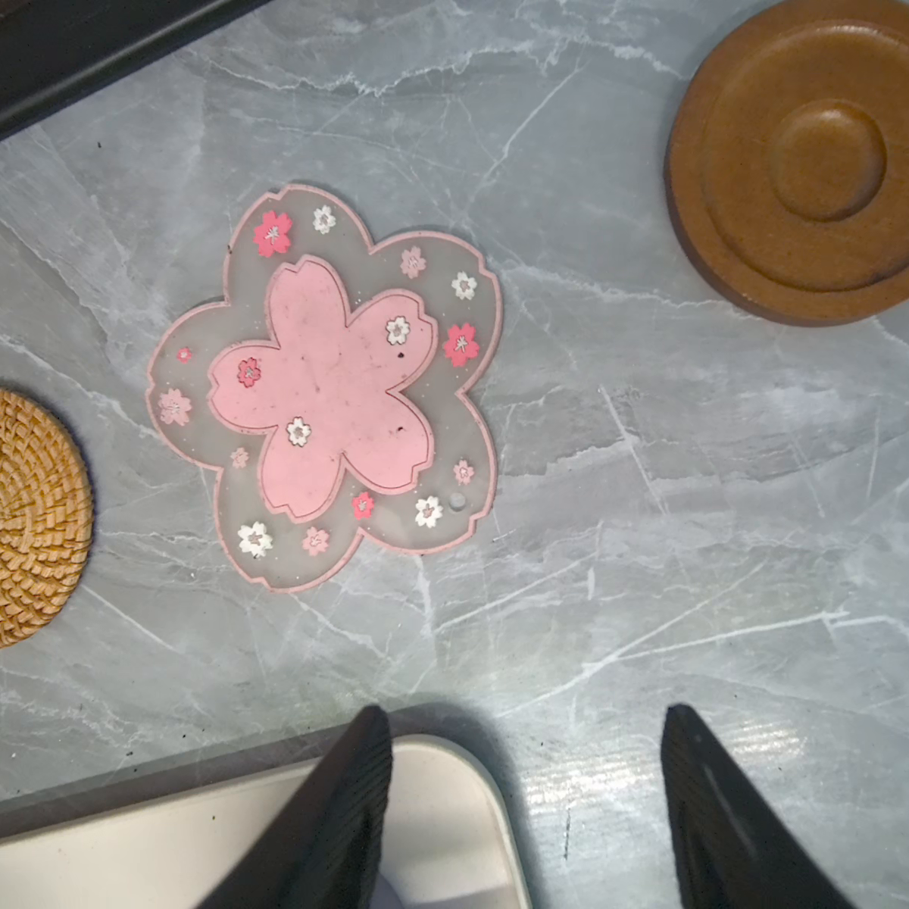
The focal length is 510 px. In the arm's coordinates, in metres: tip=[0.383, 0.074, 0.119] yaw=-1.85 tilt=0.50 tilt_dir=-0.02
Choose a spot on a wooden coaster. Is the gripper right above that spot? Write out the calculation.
Wooden coaster: at (832, 143)
Where the gripper would land: (556, 583)
Gap right in the image ~ 0.101 m
Gap up in the image ~ 0.153 m
Image right, in the arm's axes = (cos(yaw), sin(yaw)) = (cos(-1.85), sin(-1.85)) = (-0.276, -0.961)
Image up, in the arm's axes = (-sin(yaw), cos(yaw)) = (0.961, -0.276)
Move = gap right * image right + gap up * image up = 0.101 * (-0.276, -0.961) + 0.153 * (0.961, -0.276) = (0.119, -0.139) m
Goal = tip + move = (0.383, 0.074) + (0.119, -0.139) = (0.502, -0.065) m
Length of the move = sqrt(0.119**2 + (-0.139)**2) = 0.183 m
Lined up (within 0.02 m)? 0.183 >= 0.02, so no
